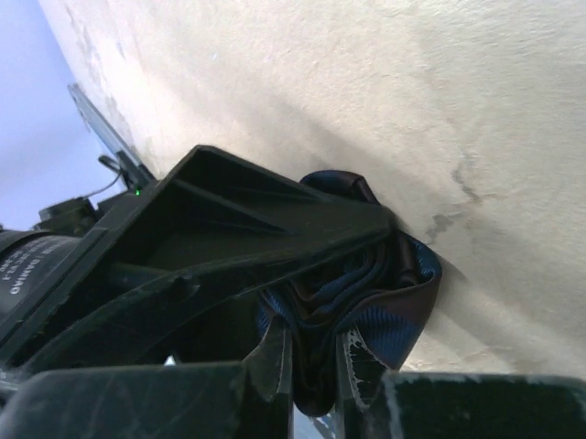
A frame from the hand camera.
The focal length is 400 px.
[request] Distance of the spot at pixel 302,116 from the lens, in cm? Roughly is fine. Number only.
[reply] 17
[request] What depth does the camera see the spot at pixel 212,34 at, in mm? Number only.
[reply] 204
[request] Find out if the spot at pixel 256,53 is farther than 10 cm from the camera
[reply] Yep
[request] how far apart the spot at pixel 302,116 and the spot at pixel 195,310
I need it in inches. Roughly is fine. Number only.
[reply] 4
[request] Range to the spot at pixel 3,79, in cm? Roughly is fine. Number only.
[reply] 64
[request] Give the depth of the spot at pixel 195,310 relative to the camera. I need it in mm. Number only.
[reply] 121
